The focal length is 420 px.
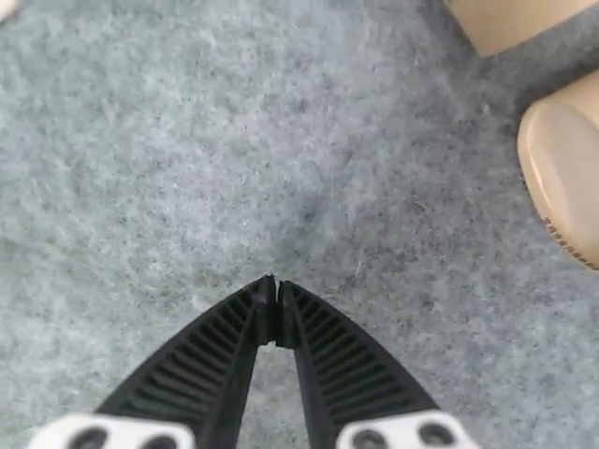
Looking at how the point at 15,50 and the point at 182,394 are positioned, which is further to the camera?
the point at 15,50

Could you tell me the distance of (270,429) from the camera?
14.7cm

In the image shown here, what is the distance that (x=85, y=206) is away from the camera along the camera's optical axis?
0.141 meters

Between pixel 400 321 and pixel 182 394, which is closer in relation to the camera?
pixel 182 394

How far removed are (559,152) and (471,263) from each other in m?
0.045

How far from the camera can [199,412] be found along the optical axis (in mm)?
81

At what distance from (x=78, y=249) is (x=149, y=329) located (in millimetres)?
36

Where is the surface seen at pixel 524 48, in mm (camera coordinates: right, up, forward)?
(75, 61, 146)

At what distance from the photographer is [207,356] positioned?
0.094 m

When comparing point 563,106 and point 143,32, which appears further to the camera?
point 143,32

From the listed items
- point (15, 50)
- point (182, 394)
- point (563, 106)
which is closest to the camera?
point (182, 394)

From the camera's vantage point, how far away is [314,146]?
0.475 ft

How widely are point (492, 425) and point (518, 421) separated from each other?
0.010 m

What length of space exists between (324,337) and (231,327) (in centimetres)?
2.3

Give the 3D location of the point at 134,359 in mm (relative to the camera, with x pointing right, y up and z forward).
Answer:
(-59, -46, 143)

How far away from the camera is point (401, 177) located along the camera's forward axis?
0.481 ft

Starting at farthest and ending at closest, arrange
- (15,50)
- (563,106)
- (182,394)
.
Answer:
(15,50) → (563,106) → (182,394)

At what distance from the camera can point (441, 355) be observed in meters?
0.151

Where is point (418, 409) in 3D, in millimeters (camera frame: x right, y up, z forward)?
(21, -35, 81)

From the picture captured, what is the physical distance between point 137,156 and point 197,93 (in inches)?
1.16

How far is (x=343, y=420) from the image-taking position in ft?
0.263

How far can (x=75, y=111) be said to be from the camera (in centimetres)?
13.9

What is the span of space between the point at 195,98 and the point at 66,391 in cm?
10.8
